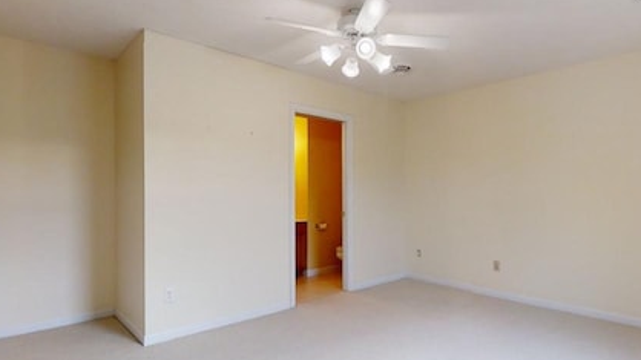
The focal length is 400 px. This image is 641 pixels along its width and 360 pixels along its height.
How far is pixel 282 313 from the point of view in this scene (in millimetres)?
4012

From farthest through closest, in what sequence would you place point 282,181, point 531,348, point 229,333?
point 282,181
point 229,333
point 531,348

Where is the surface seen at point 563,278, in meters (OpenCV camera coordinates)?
(2.47, 0.99, 3.72)

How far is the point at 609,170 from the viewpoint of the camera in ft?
11.2

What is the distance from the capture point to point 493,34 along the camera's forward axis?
121 inches

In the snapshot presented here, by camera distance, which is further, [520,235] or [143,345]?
[520,235]

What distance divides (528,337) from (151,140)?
3.47 metres

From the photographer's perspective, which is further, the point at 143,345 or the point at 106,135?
the point at 106,135

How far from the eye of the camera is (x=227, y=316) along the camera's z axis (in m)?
3.77

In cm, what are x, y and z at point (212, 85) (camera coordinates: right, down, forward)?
(-92, -84, 376)

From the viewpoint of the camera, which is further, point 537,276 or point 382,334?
point 537,276

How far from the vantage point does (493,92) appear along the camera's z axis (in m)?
4.41

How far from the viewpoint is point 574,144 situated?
367 cm

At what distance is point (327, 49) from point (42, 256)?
308 cm

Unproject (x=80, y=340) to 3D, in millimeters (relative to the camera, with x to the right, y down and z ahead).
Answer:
(-1867, 1290, 3462)

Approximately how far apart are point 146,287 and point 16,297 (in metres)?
1.22

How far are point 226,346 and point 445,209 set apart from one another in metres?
3.02

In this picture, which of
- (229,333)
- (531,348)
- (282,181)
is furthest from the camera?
(282,181)

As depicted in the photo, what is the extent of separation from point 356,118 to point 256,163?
150cm

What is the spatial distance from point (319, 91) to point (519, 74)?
215 centimetres

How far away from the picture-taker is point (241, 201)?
3.91 meters

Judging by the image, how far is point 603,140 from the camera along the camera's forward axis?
345cm

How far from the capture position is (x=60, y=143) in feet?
12.9
